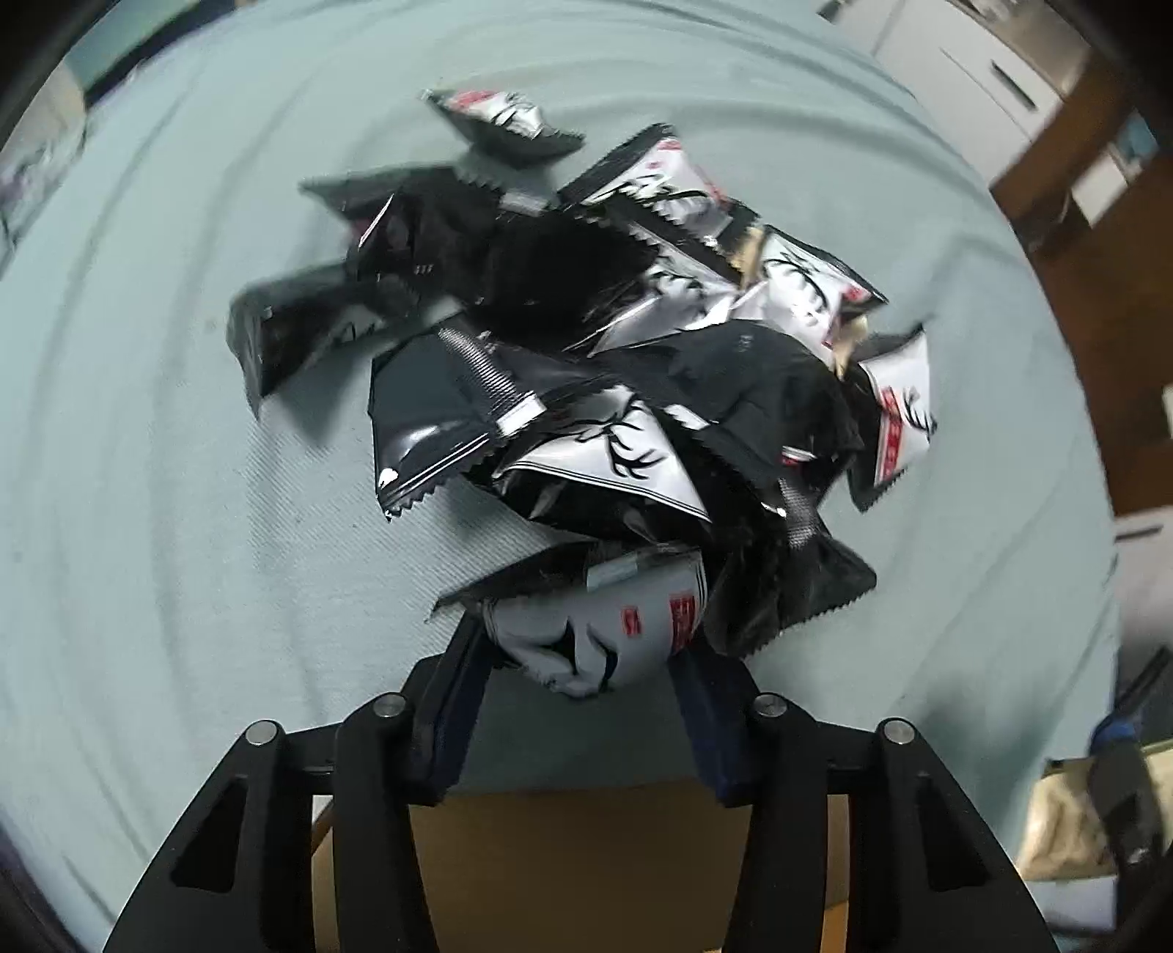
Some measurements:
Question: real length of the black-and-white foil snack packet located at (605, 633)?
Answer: 4.3 centimeters

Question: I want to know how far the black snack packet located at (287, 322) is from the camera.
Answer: 9.2 centimeters

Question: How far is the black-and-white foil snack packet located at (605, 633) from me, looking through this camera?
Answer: 8.7 centimeters

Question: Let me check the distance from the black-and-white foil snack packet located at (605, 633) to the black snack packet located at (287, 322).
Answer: 10.8 centimeters

